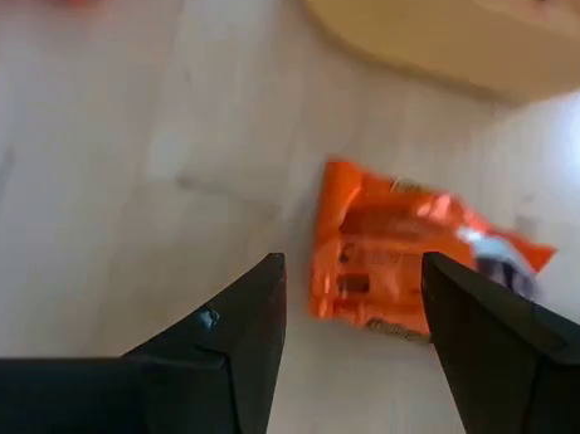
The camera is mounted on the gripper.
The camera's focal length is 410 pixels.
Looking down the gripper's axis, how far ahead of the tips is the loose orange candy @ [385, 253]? 13 millimetres
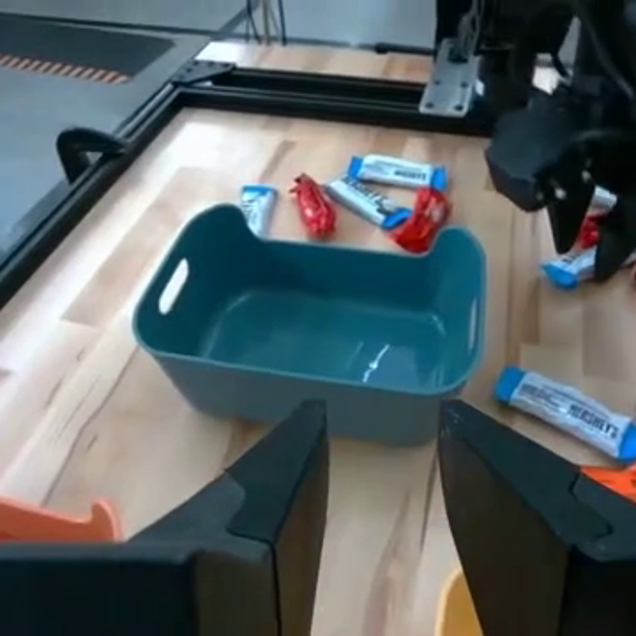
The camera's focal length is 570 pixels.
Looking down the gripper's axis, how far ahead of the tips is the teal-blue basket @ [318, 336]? 297 millimetres
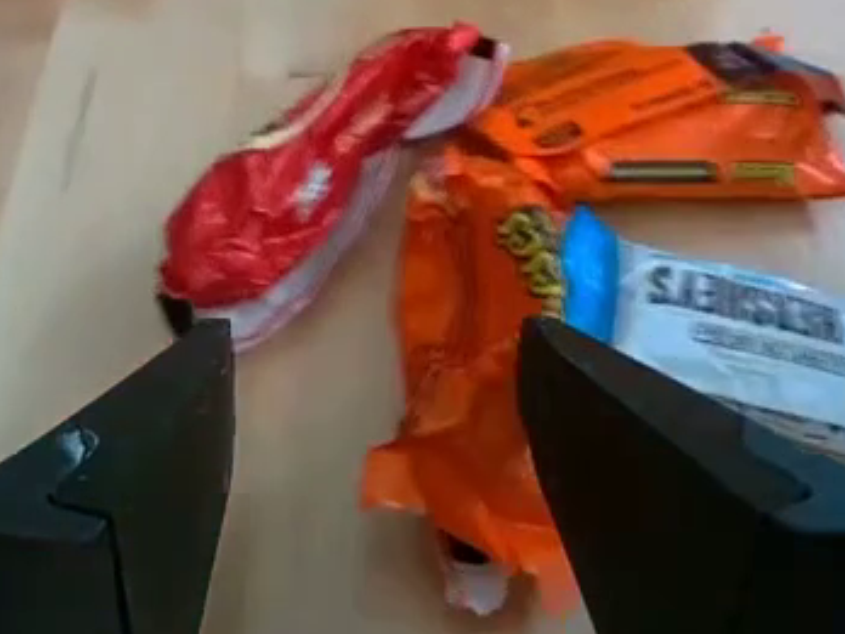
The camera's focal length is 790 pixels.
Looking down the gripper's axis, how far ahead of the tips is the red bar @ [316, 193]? 36 millimetres
